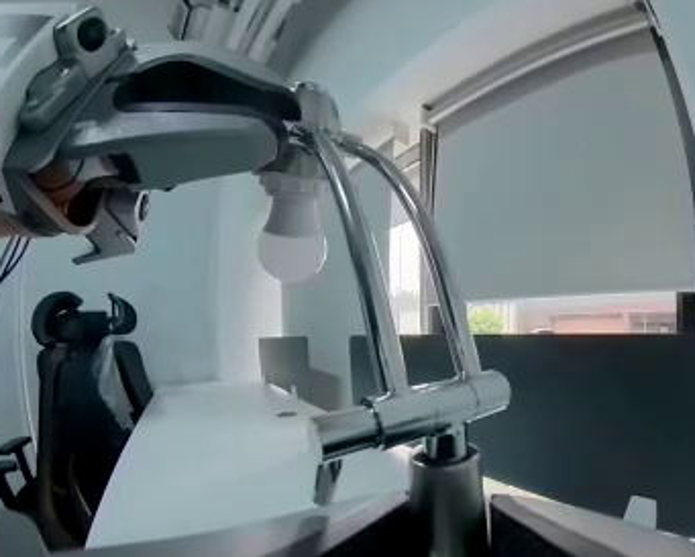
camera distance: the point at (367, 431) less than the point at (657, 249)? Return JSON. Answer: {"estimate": true}
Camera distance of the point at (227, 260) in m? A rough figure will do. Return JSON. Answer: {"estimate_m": 2.08}
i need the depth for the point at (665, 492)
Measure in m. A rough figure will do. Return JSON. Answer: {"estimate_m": 0.16}
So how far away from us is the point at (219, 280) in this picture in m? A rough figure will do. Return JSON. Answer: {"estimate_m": 2.04}
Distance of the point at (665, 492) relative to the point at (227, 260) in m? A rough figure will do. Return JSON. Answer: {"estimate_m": 2.24}
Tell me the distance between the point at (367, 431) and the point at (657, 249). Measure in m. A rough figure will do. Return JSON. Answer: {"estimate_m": 0.67}
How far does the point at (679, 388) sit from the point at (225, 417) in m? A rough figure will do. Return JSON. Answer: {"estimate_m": 1.19}
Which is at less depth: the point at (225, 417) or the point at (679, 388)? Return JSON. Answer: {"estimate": "point at (679, 388)"}
